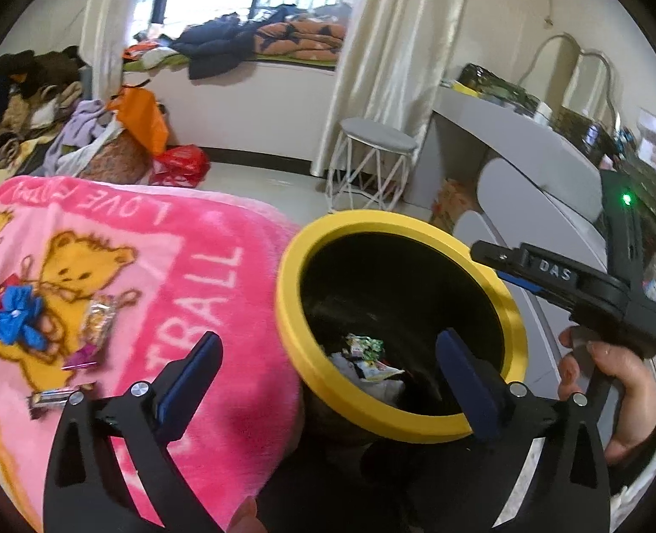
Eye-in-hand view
Prompt: Give me the direct distance from the yellow-rimmed bin @ [400, 427] to the pink blanket @ [165, 265]. Tell me briefly.
Response: Roughly 24.9 cm.

Prompt: Tell me the distance from the camera to the pink blanket @ [165, 265]. Tell me briefly.
Response: About 22.6 cm from the camera.

Prompt: How far is the yellow-rimmed bin @ [400, 427] from me, looking through this camera? Tell me briefly.
Response: 13.9 cm, roughly.

Prompt: Could you check if the point at [173, 182] is closer to the camera than 190 cm?
Response: Yes

Prompt: Range to the point at [511, 130]? Tell me briefly.
Response: Roughly 52.9 cm.

